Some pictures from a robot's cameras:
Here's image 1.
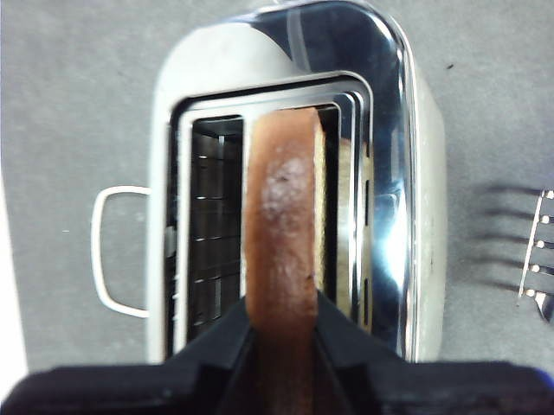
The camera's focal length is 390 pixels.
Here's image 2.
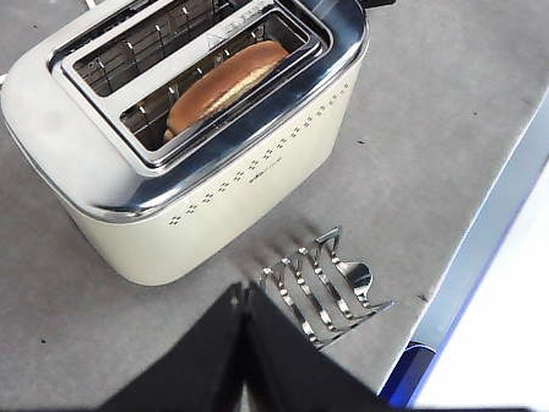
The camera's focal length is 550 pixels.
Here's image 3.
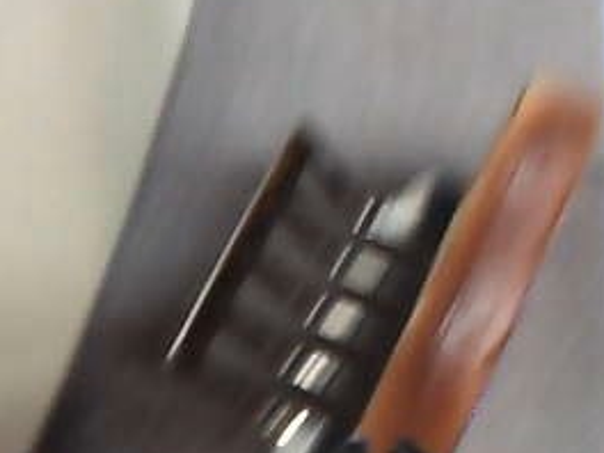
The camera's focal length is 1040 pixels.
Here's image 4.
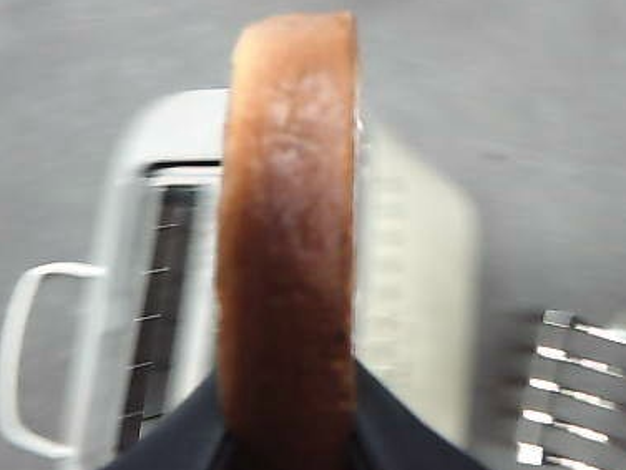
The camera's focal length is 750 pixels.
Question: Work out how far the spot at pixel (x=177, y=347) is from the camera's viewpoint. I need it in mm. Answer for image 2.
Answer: 97mm.

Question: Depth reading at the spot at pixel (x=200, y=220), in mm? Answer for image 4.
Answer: 432mm.

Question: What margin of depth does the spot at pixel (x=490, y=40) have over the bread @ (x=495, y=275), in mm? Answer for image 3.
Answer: 179mm.

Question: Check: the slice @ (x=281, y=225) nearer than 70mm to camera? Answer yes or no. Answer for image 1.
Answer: No.

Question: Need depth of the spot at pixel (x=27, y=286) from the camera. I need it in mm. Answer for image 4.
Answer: 683mm.

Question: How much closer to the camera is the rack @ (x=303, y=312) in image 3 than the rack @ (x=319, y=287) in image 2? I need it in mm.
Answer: 161mm.

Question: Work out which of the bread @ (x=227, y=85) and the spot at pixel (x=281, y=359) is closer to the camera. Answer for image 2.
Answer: The spot at pixel (x=281, y=359).

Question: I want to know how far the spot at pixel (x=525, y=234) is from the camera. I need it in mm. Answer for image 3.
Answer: 188mm.

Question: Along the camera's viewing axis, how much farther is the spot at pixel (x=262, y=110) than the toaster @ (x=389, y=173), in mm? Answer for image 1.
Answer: 31mm.

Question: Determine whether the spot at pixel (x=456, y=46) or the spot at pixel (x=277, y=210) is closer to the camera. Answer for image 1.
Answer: The spot at pixel (x=277, y=210).

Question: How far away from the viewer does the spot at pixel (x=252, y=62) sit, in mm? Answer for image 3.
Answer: 378mm.

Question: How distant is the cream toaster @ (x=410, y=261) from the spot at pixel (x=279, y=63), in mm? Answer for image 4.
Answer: 301mm.

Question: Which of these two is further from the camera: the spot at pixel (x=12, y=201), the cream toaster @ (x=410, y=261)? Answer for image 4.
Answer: The spot at pixel (x=12, y=201).

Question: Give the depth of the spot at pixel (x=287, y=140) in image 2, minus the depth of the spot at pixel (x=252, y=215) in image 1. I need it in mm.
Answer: 306mm.

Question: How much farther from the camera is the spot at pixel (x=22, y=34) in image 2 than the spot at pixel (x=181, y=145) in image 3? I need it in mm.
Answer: 209mm.

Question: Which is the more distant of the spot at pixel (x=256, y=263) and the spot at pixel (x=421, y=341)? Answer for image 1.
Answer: The spot at pixel (x=421, y=341).

